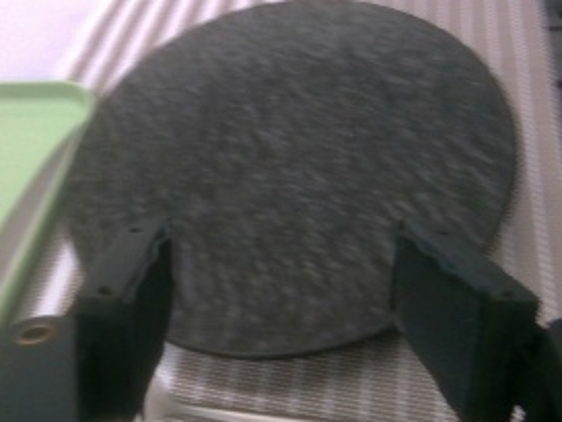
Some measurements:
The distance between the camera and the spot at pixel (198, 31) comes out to 27 centimetres.
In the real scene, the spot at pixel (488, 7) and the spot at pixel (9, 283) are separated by 30 centimetres, point to point.
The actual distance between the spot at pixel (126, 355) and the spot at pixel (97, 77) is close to 27 centimetres.
